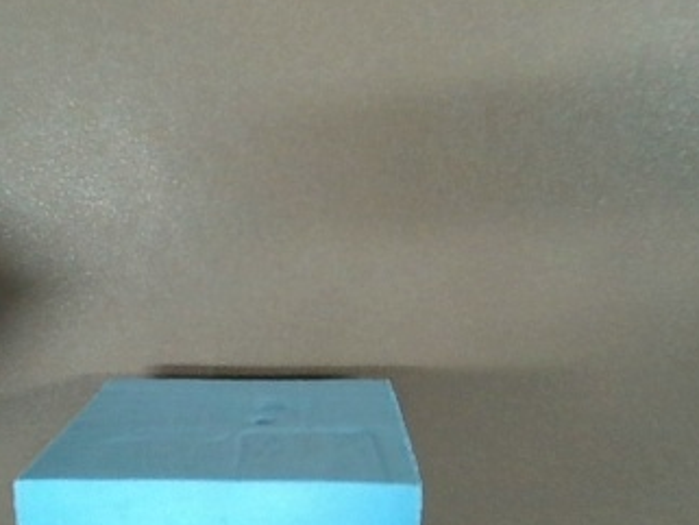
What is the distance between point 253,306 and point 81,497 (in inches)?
3.04

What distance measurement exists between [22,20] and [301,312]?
9.0 cm

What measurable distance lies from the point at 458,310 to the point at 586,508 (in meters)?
0.056

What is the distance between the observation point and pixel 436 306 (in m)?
0.193

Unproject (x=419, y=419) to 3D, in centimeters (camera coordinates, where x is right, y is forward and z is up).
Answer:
(1.6, 19.5, -3.6)

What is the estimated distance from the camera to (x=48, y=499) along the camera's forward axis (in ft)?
0.398

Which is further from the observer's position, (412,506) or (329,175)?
(329,175)

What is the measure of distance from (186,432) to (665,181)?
0.118 m

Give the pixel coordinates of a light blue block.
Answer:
(221,495)

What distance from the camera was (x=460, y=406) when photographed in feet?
0.640

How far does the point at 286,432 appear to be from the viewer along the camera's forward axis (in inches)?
5.69

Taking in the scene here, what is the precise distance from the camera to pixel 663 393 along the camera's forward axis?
0.196m

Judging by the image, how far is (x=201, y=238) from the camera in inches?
7.49

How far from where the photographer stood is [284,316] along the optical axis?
192 mm

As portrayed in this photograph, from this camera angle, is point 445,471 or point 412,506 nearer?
point 412,506

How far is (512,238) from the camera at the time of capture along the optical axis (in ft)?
0.628

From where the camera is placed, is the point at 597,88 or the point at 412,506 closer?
the point at 412,506

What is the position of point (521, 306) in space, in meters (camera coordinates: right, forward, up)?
(0.038, 0.193, -0.010)
